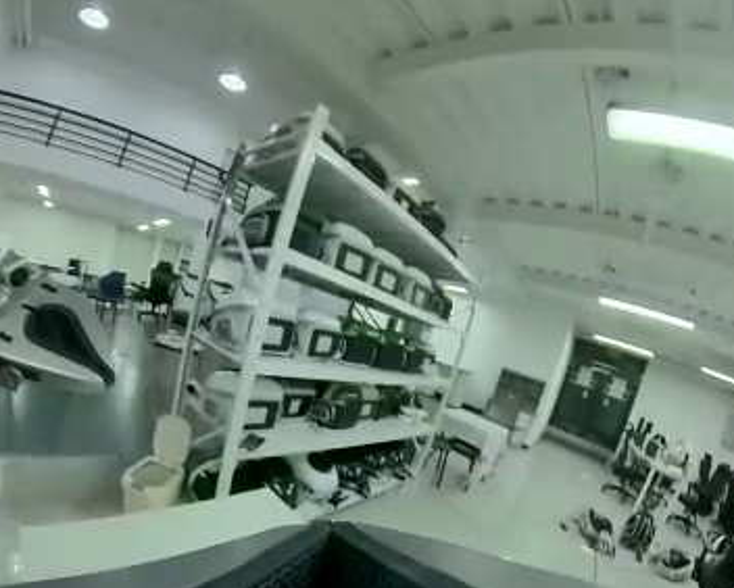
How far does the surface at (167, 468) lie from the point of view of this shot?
114 cm
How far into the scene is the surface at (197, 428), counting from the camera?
123 cm
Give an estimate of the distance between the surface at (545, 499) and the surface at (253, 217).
410 cm
